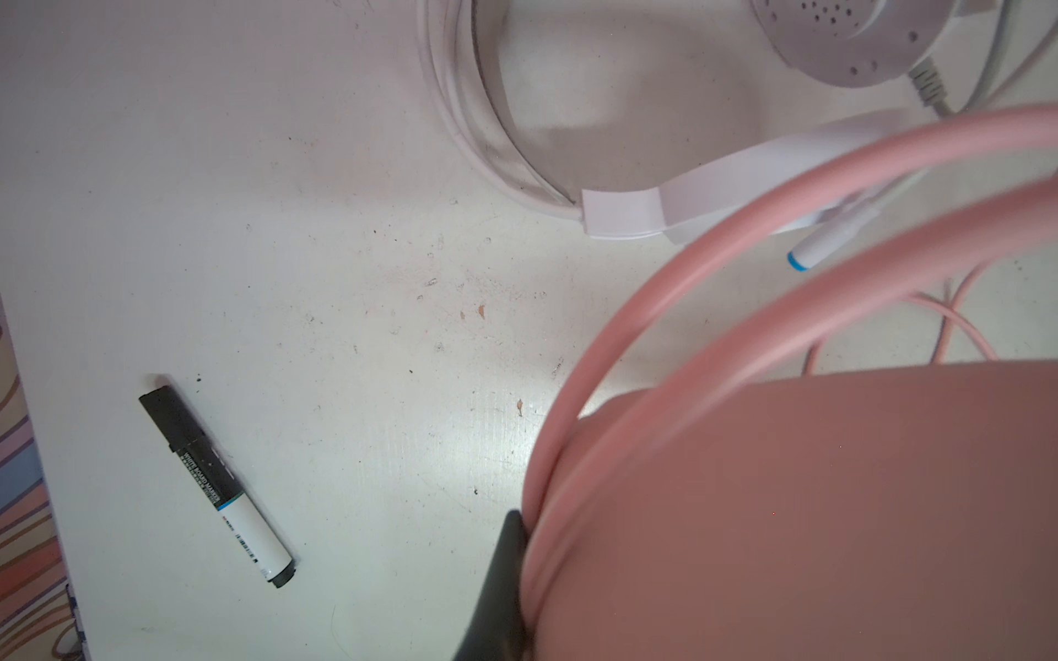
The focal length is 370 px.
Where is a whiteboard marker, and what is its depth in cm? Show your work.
Pixel: (189, 442)
Endpoints: (152, 391), (287, 580)
Apparent span = √((287 - 152)² + (580 - 391)²) = 232 px
True span ≈ 14.4 cm
Distance from the camera = focal length × true span / apparent span = 370 × 14.4 / 232 = 23.0 cm
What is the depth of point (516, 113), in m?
0.21
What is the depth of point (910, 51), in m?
0.15
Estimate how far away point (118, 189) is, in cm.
22.2
